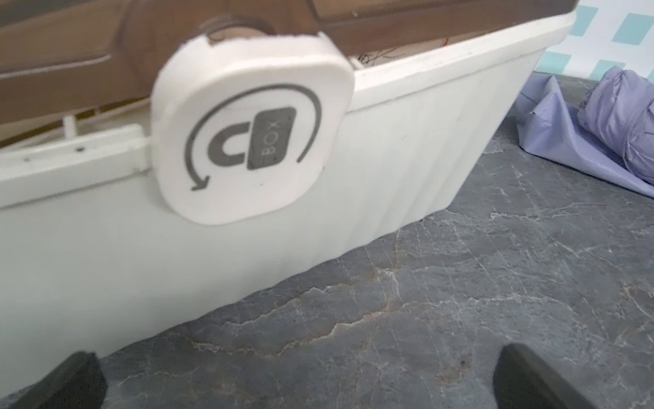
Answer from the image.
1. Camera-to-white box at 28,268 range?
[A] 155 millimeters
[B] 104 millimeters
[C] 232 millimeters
[B] 104 millimeters
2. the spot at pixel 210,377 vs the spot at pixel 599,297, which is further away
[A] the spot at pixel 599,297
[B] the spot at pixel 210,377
[A] the spot at pixel 599,297
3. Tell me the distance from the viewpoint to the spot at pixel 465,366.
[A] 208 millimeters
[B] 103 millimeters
[A] 208 millimeters
